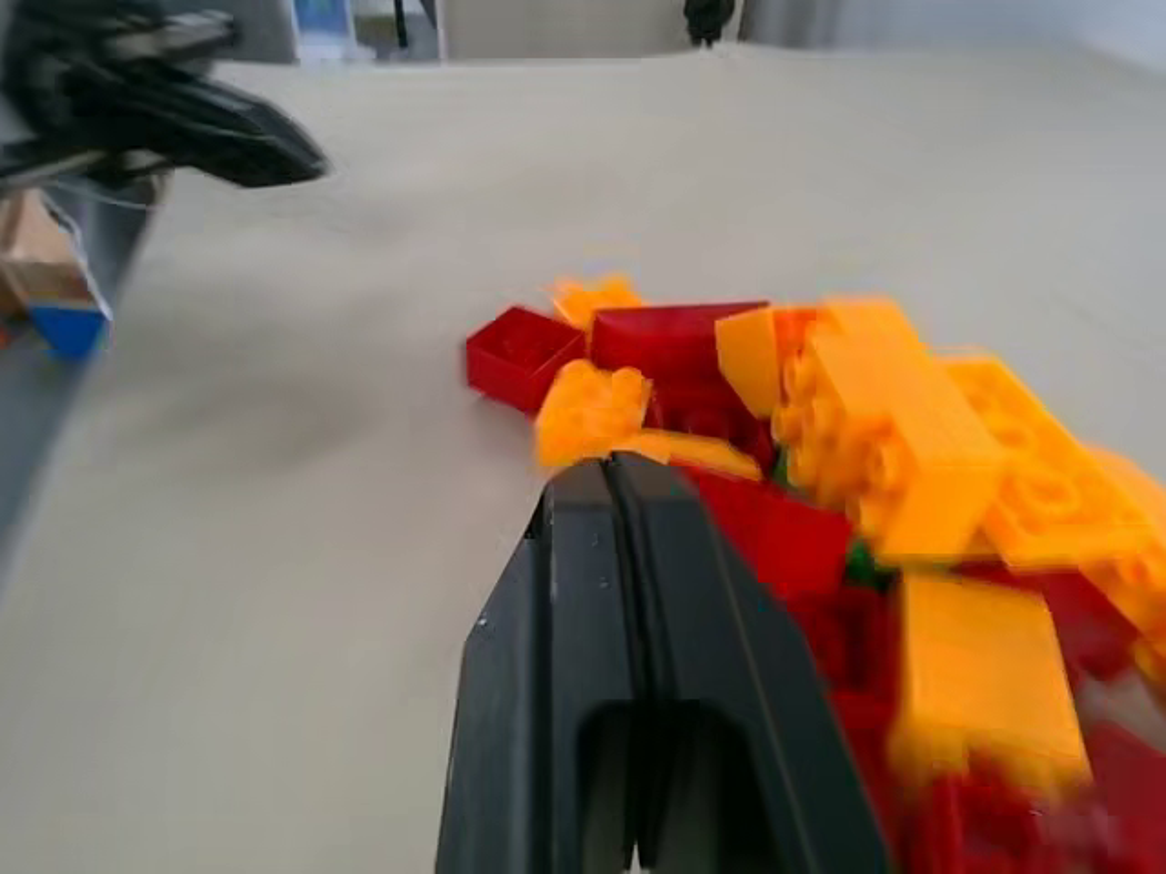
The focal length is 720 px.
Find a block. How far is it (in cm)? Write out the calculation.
Location: (986, 696)
Edge pixels: (900, 682), (1069, 692)
Apparent size = sqrt((1069 - 900)^2 + (692 - 682)^2) = 169 px
Actual size ≈ 3.1 cm
Distance = focal length * actual size / apparent size = 720 * 3.1 / 169 = 13.2 cm
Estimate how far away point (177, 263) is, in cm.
32.4
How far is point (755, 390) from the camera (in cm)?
19.8
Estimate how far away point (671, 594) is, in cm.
6.4
